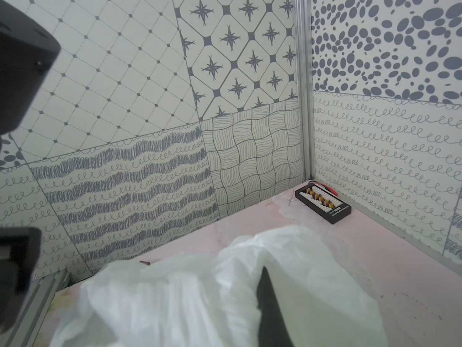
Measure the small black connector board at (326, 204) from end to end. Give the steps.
Real span ≈ 14.0 cm
Edge pixels: (302, 187), (344, 217)
Span in the image = √((344 − 302)² + (217 − 187)²) = 52 px
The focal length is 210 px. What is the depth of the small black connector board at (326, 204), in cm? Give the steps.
Depth = focal length × real span ÷ span in the image = 210 × 14.0 ÷ 52 = 56.5 cm
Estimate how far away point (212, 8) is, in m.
0.480
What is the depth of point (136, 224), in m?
0.553
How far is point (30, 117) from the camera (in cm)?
40.4
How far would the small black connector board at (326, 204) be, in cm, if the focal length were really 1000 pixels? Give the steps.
Depth = focal length × real span ÷ span in the image = 1000 × 14.0 ÷ 52 = 269.2 cm
